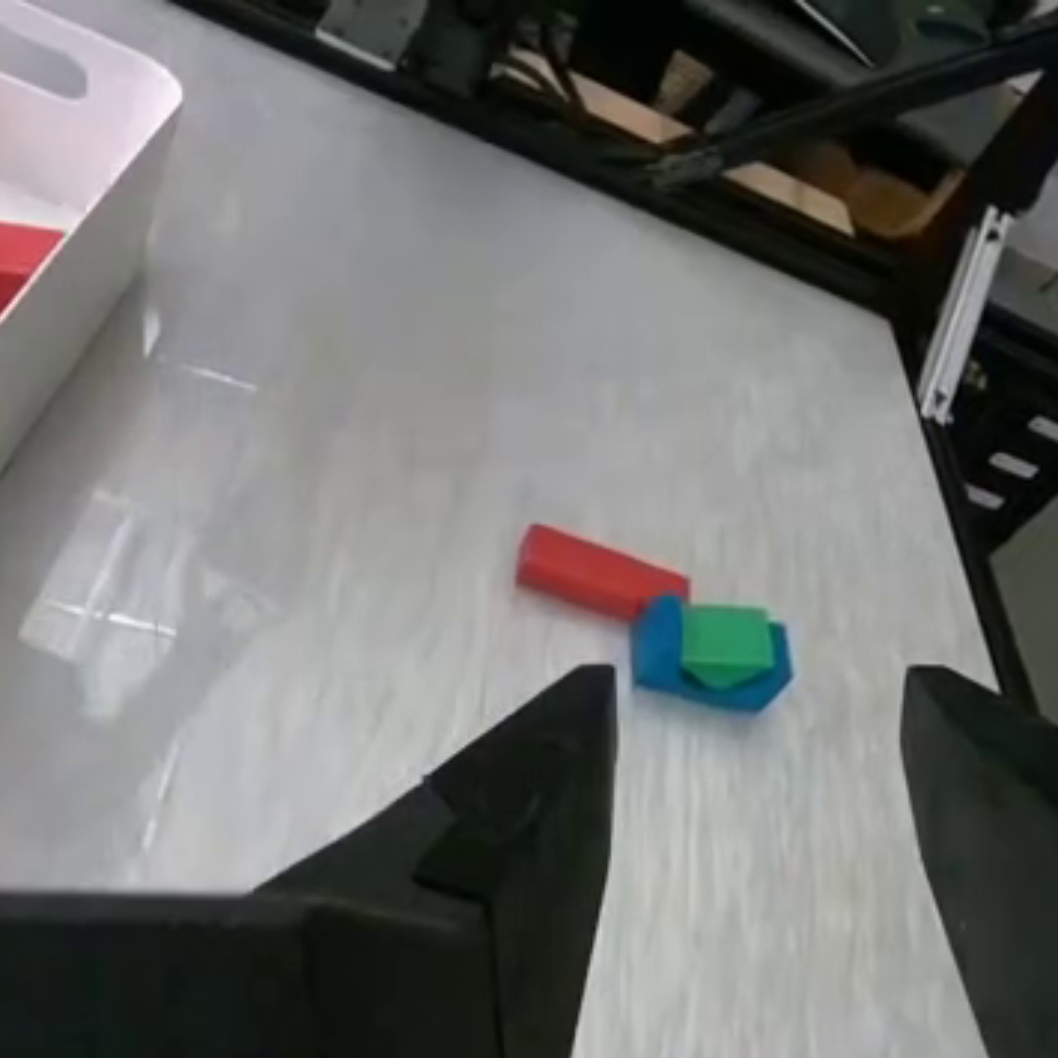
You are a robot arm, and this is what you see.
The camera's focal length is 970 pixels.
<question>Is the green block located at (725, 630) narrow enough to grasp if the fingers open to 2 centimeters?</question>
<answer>No.</answer>
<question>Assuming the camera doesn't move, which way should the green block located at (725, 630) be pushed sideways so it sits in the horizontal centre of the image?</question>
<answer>Left.</answer>
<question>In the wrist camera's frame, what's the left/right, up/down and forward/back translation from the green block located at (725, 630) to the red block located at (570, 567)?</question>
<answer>6.3 centimeters left; 2.5 centimeters up; 0.9 centimeters forward.</answer>
